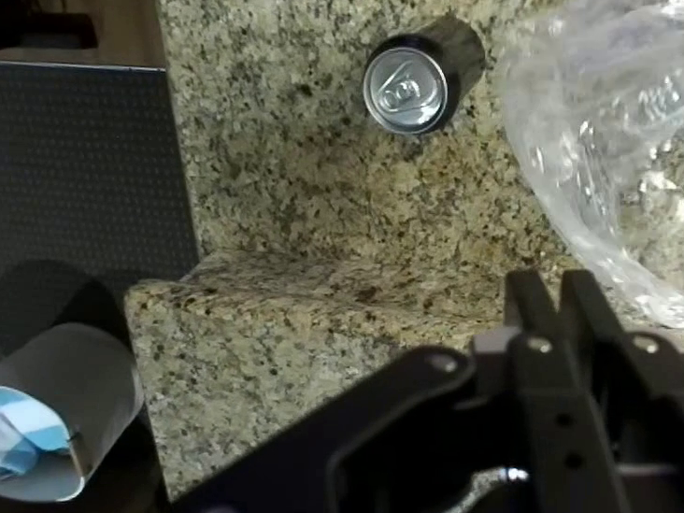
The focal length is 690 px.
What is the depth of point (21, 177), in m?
1.641
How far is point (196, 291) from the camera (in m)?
0.566
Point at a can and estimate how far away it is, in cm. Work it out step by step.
Location: (425, 64)
Endpoints: (407, 33), (444, 124)
Size in pixels = √((444 − 407)² + (124 − 33)²) = 98 px
Physical size ≈ 5.9 cm
Distance = focal length × physical size ÷ size in pixels = 690 × 5.9 ÷ 98 = 41.5 cm
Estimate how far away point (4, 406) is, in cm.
175.5
